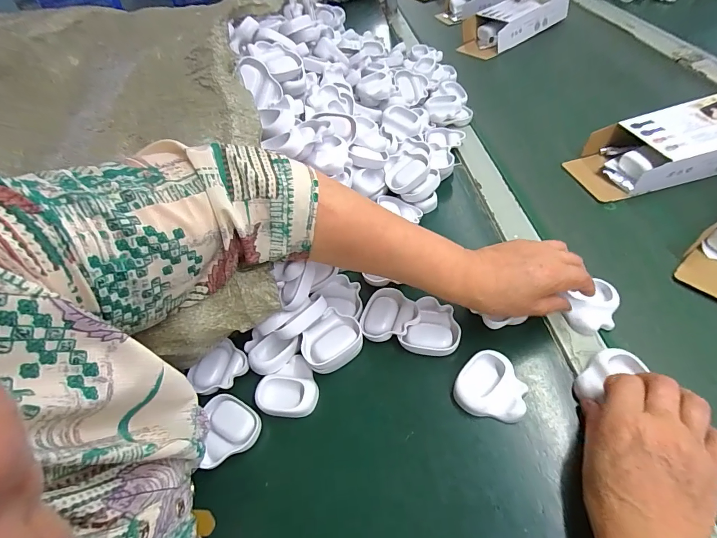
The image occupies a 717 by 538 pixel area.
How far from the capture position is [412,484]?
0.31 metres

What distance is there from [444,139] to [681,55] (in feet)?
1.51

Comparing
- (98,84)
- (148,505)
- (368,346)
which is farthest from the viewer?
(98,84)

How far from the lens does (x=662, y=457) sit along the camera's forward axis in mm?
243

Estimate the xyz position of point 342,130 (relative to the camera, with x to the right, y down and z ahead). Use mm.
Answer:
(-20, -170, 450)

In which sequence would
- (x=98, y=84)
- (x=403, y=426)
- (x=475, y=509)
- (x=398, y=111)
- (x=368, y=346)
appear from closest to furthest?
(x=475, y=509)
(x=403, y=426)
(x=368, y=346)
(x=98, y=84)
(x=398, y=111)

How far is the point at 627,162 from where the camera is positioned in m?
0.48

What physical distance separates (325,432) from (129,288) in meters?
0.22

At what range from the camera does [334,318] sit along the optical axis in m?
0.40

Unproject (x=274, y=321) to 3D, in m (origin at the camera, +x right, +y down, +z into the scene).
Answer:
(-0.089, 0.055, 0.387)

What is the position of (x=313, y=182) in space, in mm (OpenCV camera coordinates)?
(-39, -74, 313)

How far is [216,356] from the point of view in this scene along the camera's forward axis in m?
0.40

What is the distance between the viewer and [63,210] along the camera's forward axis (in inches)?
8.28

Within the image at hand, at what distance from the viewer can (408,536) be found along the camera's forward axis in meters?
0.29

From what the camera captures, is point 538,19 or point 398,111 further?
point 538,19

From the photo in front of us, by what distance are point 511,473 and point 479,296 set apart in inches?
5.81

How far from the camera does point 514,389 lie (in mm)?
336

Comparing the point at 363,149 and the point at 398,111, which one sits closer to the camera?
the point at 363,149

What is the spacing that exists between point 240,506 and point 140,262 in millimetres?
232

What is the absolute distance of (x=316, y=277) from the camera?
40.6 cm

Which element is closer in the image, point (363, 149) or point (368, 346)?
point (368, 346)

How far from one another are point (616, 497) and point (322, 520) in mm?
219

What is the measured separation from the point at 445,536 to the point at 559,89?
905mm
